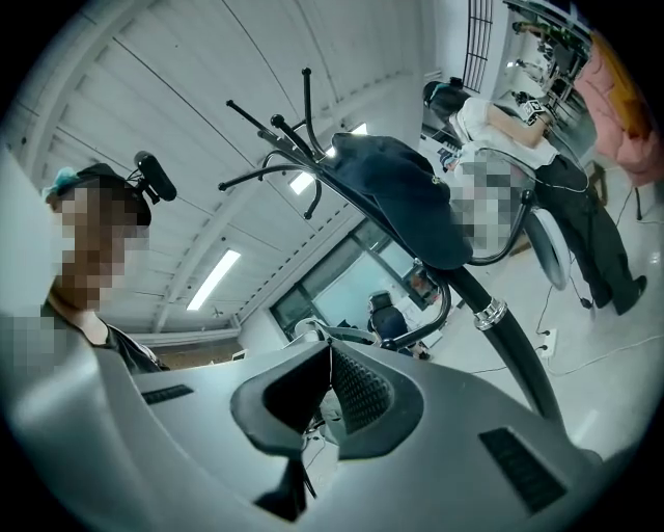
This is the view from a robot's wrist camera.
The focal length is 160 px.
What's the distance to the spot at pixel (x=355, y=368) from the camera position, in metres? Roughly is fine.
0.08 m.

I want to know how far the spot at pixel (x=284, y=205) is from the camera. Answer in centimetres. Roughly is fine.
218 cm.

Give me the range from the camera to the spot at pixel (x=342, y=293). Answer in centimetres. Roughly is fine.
326 cm.

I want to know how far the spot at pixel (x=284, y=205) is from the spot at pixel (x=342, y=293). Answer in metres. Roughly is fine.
2.06 m.

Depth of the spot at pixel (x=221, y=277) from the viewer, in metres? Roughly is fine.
1.81 m.

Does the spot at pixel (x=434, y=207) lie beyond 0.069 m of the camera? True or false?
True.

